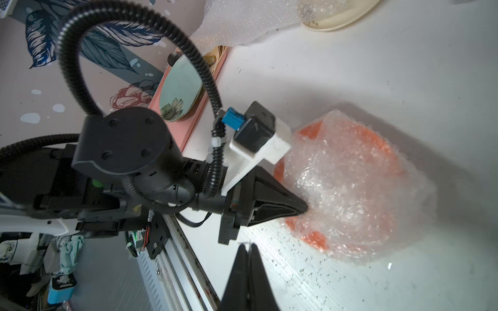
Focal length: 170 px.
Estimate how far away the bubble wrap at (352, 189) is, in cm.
18.2
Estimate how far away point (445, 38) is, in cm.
20.8
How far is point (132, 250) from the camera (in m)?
0.449
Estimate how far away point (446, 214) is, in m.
0.173
